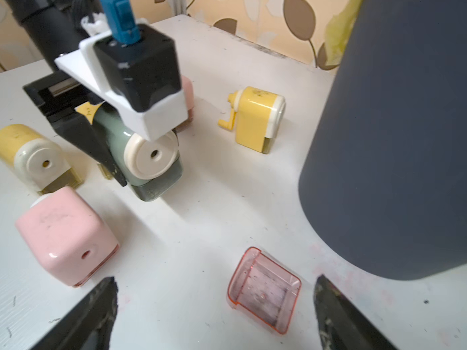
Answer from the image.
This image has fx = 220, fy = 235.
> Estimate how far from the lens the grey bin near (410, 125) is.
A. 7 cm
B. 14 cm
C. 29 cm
B
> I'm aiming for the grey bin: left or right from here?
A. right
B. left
A
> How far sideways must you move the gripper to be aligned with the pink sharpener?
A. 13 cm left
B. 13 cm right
A
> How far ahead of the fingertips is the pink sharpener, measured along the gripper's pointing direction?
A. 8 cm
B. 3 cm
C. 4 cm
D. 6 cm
A
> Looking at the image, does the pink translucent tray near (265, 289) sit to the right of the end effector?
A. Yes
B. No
A
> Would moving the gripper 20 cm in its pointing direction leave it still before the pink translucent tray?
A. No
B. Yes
A
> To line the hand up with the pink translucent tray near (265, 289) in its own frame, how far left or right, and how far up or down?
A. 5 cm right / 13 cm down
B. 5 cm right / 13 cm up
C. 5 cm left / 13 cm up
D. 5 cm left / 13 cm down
A
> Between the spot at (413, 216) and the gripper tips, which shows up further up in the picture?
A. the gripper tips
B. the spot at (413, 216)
B
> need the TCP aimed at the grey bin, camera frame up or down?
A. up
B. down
A
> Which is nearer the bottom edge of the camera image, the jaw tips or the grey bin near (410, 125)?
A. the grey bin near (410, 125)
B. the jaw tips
B
